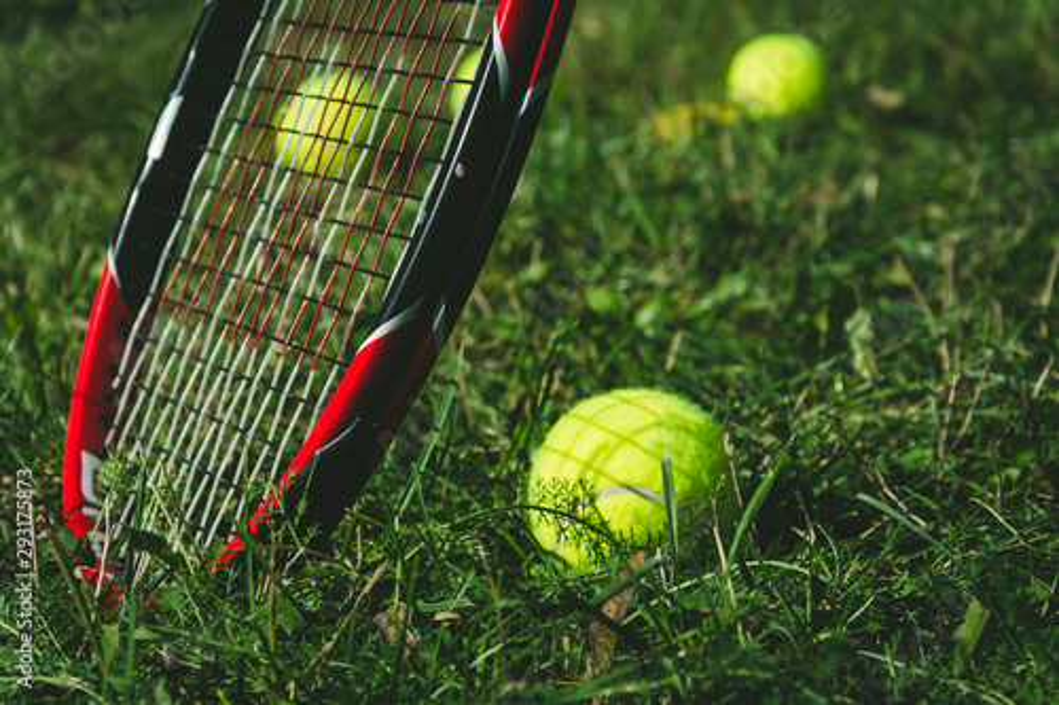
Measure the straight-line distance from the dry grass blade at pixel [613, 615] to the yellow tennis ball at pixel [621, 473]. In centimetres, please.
The dry grass blade at pixel [613, 615] and the yellow tennis ball at pixel [621, 473] sit about 5.2 centimeters from each other.
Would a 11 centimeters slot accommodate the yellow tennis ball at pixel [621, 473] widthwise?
yes
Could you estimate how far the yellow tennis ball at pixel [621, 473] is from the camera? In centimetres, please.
From where the picture was taken, the yellow tennis ball at pixel [621, 473] is about 43.1 centimeters away.
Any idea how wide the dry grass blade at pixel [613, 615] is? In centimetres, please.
In reality, the dry grass blade at pixel [613, 615] is 0.8 centimeters wide.
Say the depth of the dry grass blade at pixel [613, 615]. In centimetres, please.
The camera sees the dry grass blade at pixel [613, 615] at a depth of 40.7 centimeters.
